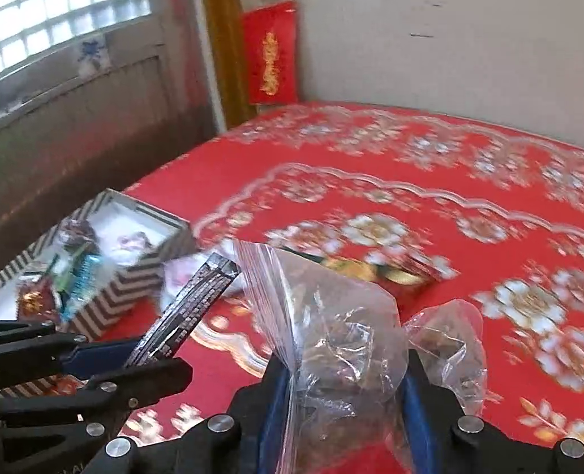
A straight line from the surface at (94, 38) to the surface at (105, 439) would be 766 millimeters long.
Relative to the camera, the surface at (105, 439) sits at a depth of 93 millimeters.
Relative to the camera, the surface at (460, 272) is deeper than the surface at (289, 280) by 147 millimeters.
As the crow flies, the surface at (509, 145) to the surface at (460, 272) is 336 millimeters.
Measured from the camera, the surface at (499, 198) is 343 millimeters away.
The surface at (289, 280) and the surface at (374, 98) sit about 675 millimeters from each other.
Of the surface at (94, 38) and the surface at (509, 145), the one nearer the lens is the surface at (509, 145).
